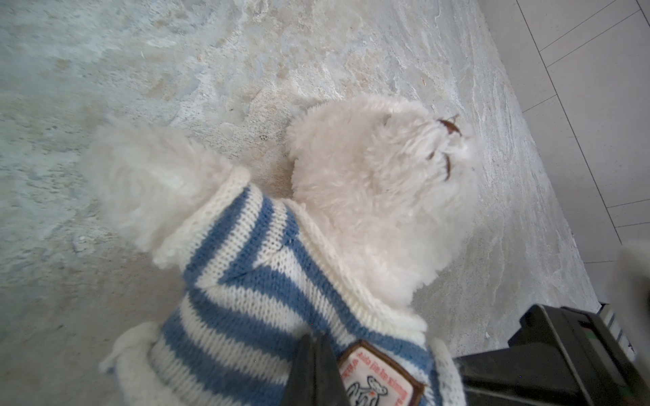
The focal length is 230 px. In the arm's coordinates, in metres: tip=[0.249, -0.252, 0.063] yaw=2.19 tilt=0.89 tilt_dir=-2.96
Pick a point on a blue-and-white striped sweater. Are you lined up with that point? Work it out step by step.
Blue-and-white striped sweater: at (253, 292)
Spot straight below the gripper: (268, 330)
Offset right in the picture ≈ -0.027 m
Offset up in the picture ≈ 0.021 m
Picture right, in the arm's axes = (cos(yaw), sin(yaw)) = (cos(2.19), sin(2.19)) = (-0.580, 0.814)
Picture up, in the arm's axes = (-sin(yaw), cos(yaw)) = (-0.814, -0.580)
Move = offset right · picture right + offset up · picture up = -0.027 · (-0.580, 0.814) + 0.021 · (-0.814, -0.580) = (-0.001, -0.034) m
New position = tip + move = (0.249, -0.252) + (-0.001, -0.034) = (0.248, -0.286) m
Length of the move = √((-0.001)² + (-0.034)²) = 0.034 m
Lined up (within 0.02 m)? 0.034 ≥ 0.02, so no
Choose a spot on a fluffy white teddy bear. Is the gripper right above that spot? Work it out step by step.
Fluffy white teddy bear: at (380, 183)
Spot straight below the gripper: (268, 330)
Offset right in the picture ≈ 0.025 m
Offset up in the picture ≈ 0.066 m
Picture right, in the arm's axes = (cos(yaw), sin(yaw)) = (cos(2.19), sin(2.19)) = (-0.580, 0.814)
Picture up, in the arm's axes = (-sin(yaw), cos(yaw)) = (-0.814, -0.580)
Move = offset right · picture right + offset up · picture up = 0.025 · (-0.580, 0.814) + 0.066 · (-0.814, -0.580) = (-0.068, -0.018) m
New position = tip + move = (0.249, -0.252) + (-0.068, -0.018) = (0.181, -0.270) m
Length of the move = √((-0.068)² + (-0.018)²) = 0.070 m
Lined up (within 0.02 m)? 0.070 ≥ 0.02, so no
